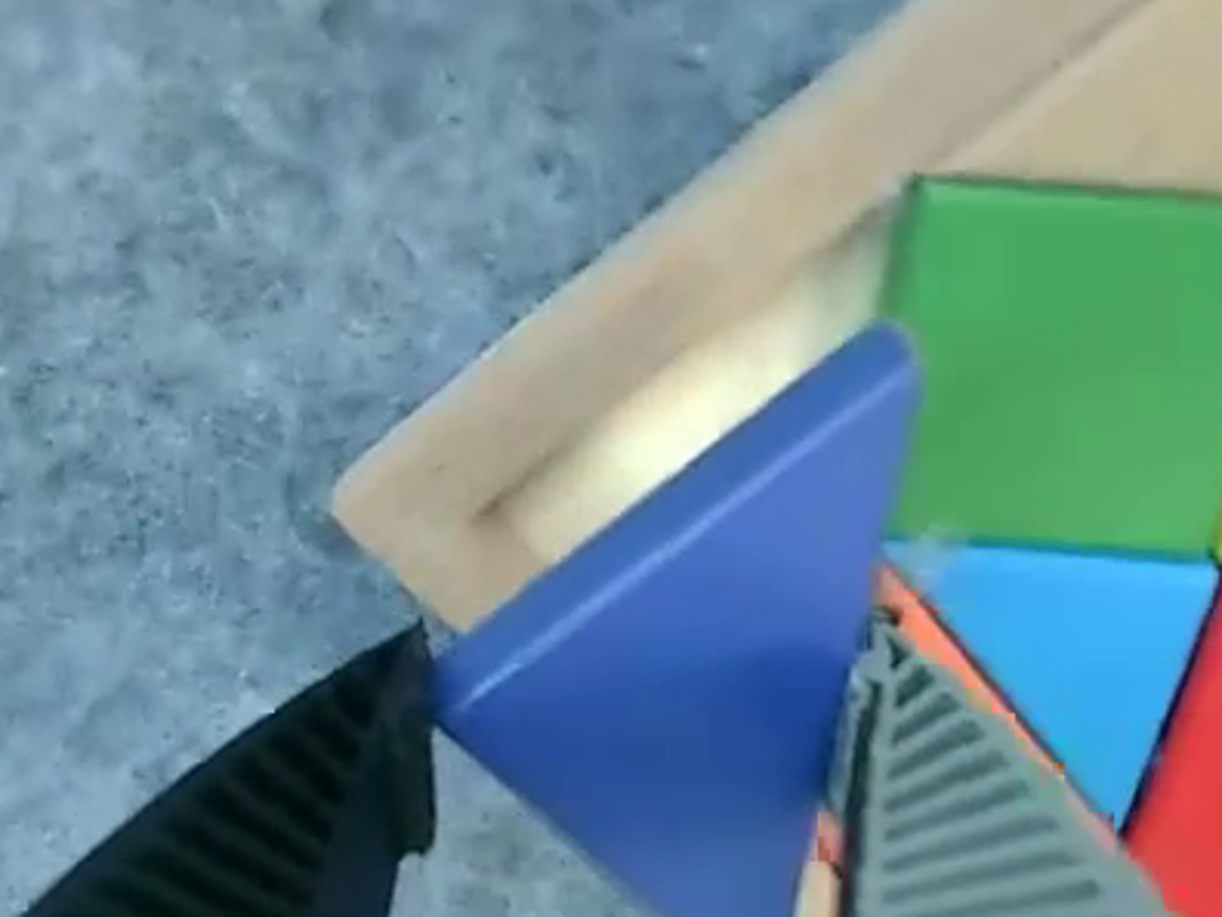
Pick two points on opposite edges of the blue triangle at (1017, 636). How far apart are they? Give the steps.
True size ≈ 2.8 cm
Edge pixels: (930, 603), (1175, 697)
Size in pixels = √((1175 - 930)² + (697 - 603)²) = 262 px
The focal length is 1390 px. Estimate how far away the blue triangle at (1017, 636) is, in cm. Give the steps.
Distance from the camera = focal length · true size / size in pixels = 1390 · 2.8 / 262 = 14.9 cm
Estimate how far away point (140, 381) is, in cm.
13.9
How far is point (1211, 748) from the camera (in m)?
0.146
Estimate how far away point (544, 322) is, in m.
0.131
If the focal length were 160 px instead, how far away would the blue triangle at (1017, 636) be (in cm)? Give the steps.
Distance from the camera = focal length · true size / size in pixels = 160 · 2.8 / 262 = 1.7 cm
